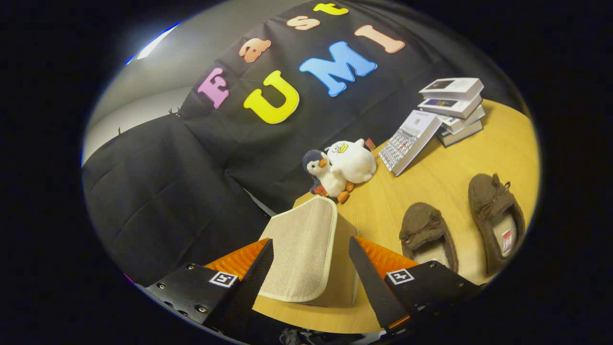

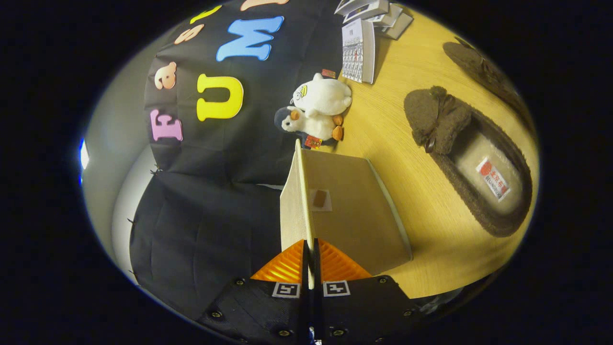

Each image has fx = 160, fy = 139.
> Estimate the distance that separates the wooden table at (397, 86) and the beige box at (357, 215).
12.0 inches
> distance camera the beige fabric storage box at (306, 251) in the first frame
8.3 inches
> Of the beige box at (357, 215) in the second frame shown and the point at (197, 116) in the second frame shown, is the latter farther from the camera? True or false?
true
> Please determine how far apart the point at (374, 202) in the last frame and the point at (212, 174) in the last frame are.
44.1 inches
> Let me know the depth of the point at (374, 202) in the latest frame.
9.4 inches
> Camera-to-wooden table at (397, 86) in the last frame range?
9.3 inches
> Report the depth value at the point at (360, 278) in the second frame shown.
3.0 inches
